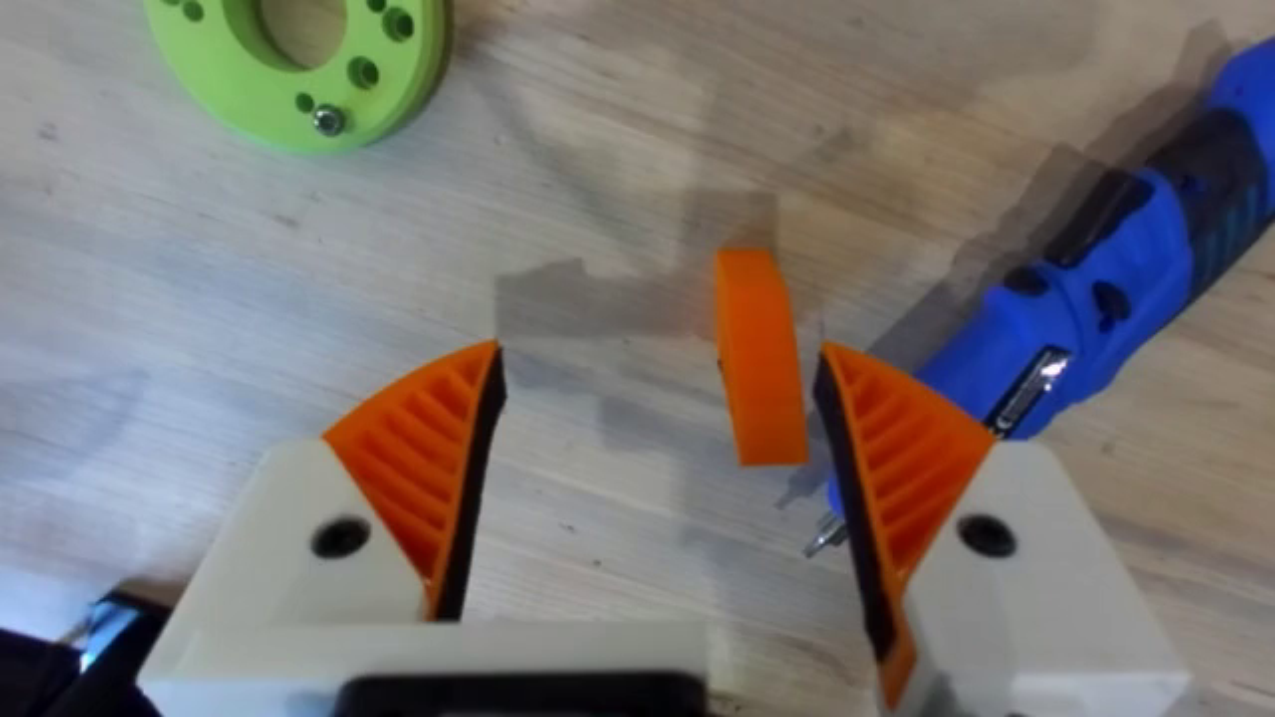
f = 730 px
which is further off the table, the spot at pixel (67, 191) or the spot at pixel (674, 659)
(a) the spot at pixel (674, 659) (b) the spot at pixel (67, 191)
a
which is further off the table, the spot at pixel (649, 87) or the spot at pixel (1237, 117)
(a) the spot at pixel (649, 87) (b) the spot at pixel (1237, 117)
b
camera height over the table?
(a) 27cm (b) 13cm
a
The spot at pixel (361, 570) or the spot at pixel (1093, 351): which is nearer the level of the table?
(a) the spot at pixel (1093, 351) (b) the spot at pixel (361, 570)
a
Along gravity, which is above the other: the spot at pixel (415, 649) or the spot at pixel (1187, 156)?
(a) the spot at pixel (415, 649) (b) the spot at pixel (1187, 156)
a
